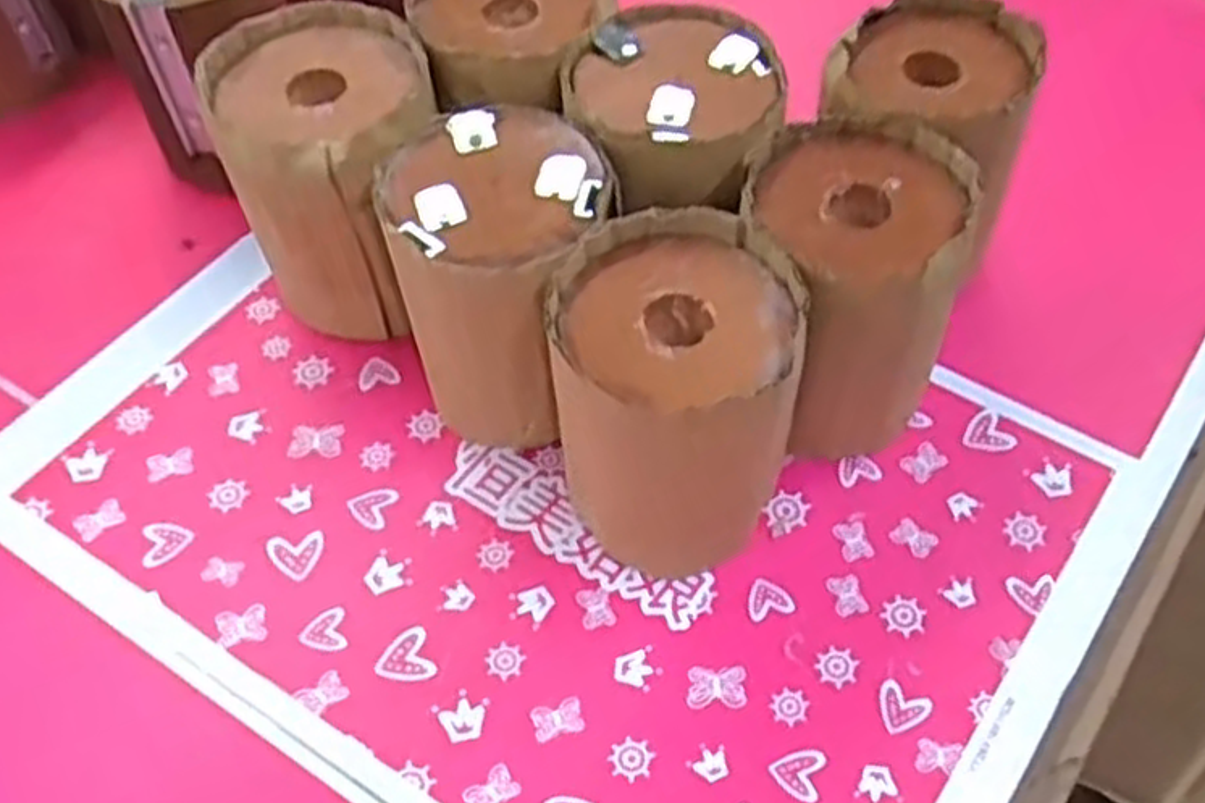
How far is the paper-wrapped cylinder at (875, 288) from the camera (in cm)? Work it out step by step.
Edge pixels: (860, 118), (860, 456)
Physical span ≈ 13.4 cm
Span in pixels = 456 - 118 = 338 px
Focal length ≈ 1100 px
Depth = focal length × physical span / span in pixels = 1100 × 13.4 / 338 = 43.6 cm
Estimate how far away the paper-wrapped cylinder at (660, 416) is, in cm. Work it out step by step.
Edge pixels: (674, 209), (674, 579)
Physical span ≈ 13.7 cm
Span in pixels = 579 - 209 = 370 px
Depth = focal length × physical span / span in pixels = 1100 × 13.7 / 370 = 40.7 cm
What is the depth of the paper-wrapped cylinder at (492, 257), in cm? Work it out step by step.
Edge pixels: (492, 105), (492, 447)
Physical span ≈ 13.5 cm
Span in pixels = 447 - 105 = 342 px
Depth = focal length × physical span / span in pixels = 1100 × 13.5 / 342 = 43.4 cm
